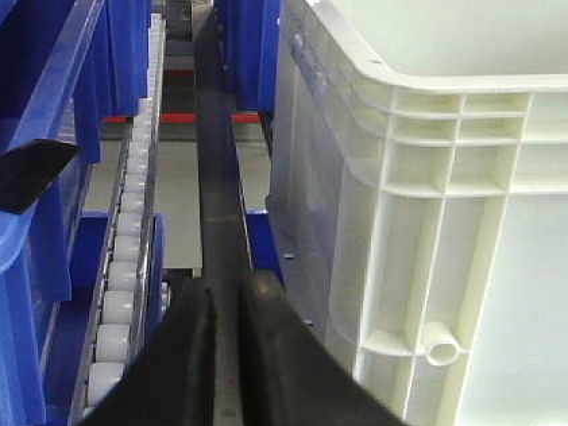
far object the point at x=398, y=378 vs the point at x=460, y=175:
point at x=398, y=378
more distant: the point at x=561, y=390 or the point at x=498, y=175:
point at x=561, y=390
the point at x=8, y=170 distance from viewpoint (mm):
292
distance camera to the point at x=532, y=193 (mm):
295
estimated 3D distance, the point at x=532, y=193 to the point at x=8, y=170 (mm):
227
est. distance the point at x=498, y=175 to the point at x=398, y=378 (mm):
116
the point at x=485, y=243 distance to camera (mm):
311
